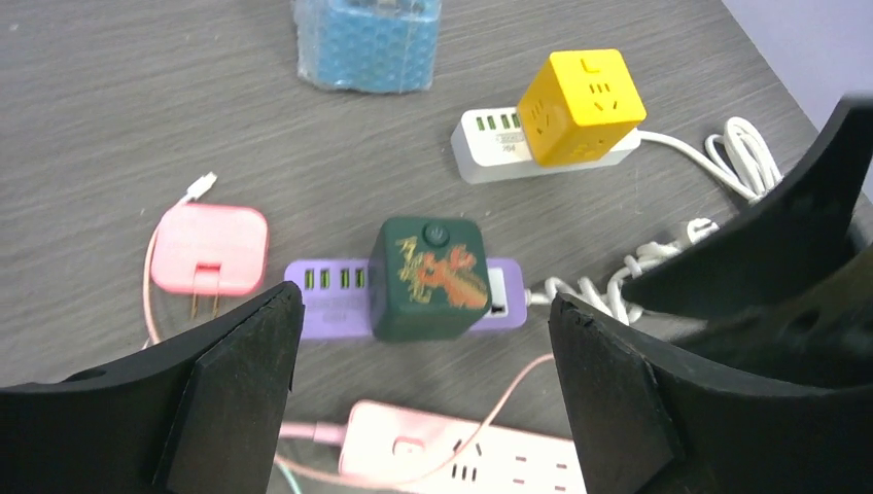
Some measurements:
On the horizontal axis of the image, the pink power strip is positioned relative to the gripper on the left.
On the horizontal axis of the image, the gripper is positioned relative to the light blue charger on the right.
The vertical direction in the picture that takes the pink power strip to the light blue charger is up.
